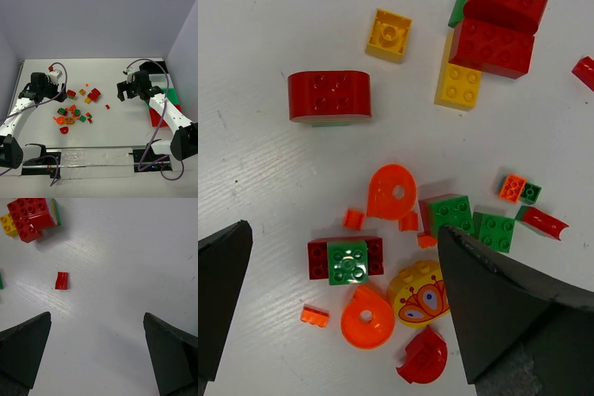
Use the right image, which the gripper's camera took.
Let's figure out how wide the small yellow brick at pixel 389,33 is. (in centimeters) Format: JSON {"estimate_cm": 3.2}
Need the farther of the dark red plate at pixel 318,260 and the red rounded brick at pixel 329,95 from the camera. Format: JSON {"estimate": "dark red plate"}
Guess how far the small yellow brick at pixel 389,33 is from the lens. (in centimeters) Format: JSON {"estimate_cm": 29.0}
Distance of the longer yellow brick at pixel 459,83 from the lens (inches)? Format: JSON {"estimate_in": 11.5}
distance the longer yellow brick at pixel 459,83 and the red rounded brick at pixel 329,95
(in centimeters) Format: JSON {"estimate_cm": 12.1}
